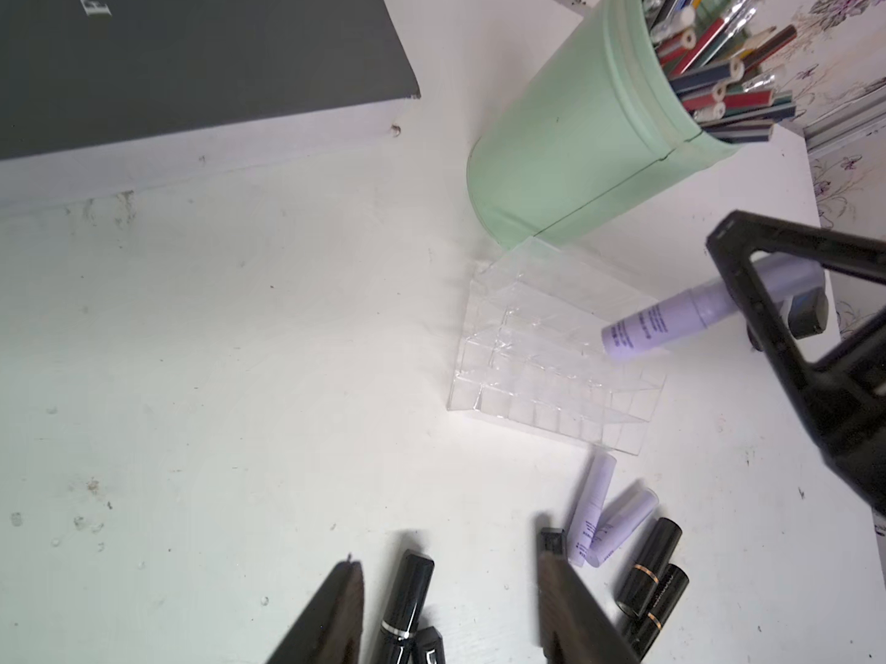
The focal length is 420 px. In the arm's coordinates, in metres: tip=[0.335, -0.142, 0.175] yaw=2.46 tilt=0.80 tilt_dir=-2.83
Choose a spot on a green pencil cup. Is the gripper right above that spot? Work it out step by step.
Green pencil cup: pixel (595, 140)
Spot straight below the gripper: (313, 487)
Gap right in the image: about 0.111 m
Gap up in the image: about 0.169 m
Image right, in the arm's axes = (cos(yaw), sin(yaw)) = (cos(2.46), sin(2.46)) = (-0.777, 0.630)
Image up, in the arm's axes = (-sin(yaw), cos(yaw)) = (-0.630, -0.777)
Move = gap right * image right + gap up * image up = 0.111 * (-0.777, 0.630) + 0.169 * (-0.630, -0.777) = (-0.193, -0.061) m
New position = tip + move = (0.335, -0.142) + (-0.193, -0.061) = (0.142, -0.203) m
Length of the move = sqrt((-0.193)^2 + (-0.061)^2) = 0.202 m
Lined up (within 0.02 m)? 0.202 >= 0.02, so no
